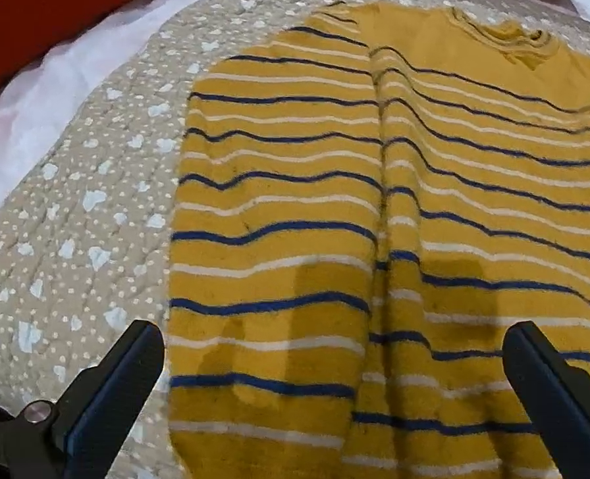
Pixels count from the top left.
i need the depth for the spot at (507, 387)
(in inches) About 6.1 inches.
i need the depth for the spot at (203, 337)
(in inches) About 7.1 inches.
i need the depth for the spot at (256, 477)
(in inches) About 5.2 inches.
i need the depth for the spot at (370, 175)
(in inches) About 8.8 inches.
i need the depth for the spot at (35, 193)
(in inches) About 9.5 inches.
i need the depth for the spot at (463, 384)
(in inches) About 6.5 inches.
